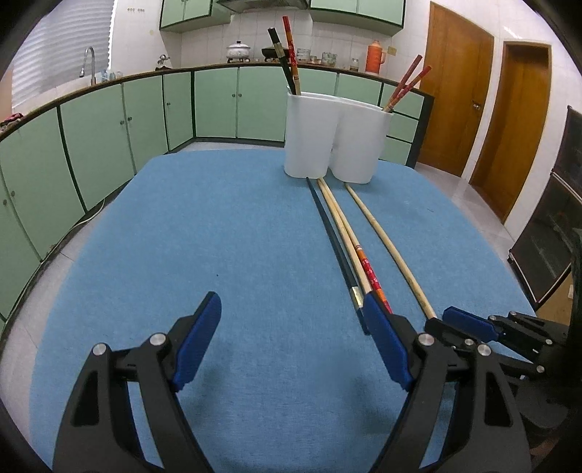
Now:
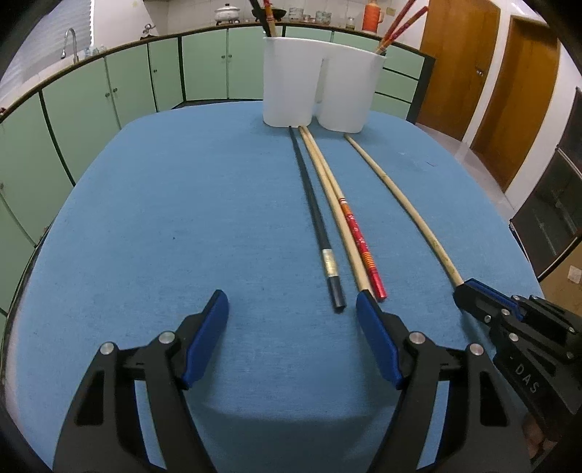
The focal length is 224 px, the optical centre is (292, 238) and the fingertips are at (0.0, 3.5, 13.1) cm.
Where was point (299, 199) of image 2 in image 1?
[323, 247]
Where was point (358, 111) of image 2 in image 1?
[368, 163]
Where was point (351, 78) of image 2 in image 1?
[364, 135]
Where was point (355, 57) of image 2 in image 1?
[367, 115]
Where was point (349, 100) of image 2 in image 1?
[361, 155]
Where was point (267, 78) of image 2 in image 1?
[289, 132]
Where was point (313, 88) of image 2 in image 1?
[330, 144]
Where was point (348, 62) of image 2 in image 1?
[361, 120]
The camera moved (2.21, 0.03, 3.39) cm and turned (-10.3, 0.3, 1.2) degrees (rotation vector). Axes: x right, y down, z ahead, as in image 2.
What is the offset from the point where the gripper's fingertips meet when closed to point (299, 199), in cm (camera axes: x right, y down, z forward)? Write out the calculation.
Match in image 1: (323, 247)
Lens distortion: small
Corrected for the turn = (323, 247) rotated by (10.3, -0.3, -1.2) degrees = (322, 206)
Parallax in x = 322 - 299 = 23 px
Pixels from centre = 322 - 292 = 30 px
Depth = (focal length * move right - pixels from centre * move ahead) / parallax = (224 * 2.21 - 30 * 3.39) / 23 = (495.04 - 101.7) / 23 = 393.34 / 23 = 17.1 cm
Right of the camera = (x - centre x) * depth / focal length = (299 - 292) * 17.1 / 224 = 0.5 cm
Down from the camera = (y - centre y) * depth / focal length = (199 - 238) * 17.1 / 224 = -3.0 cm
From the fingertips = (right, down, depth) - fingertips = (0.5, -3.0, 17.1) - (0.0, 3.5, 13.1) = (0.5, -6.5, 4.0) cm
Between the fingers? no
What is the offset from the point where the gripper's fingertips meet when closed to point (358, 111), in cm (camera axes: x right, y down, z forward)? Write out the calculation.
Match in image 1: (368, 163)
Lens distortion: too large to triangulate
Estimated depth ≈ 25.1 cm
Right of the camera ≈ 8.7 cm
Down from the camera ≈ -16.8 cm
From the fingertips = (right, down, depth) - fingertips = (8.7, -16.8, 25.1) - (0.0, 3.5, 13.1) = (8.7, -20.3, 12.0) cm
Between the fingers? no
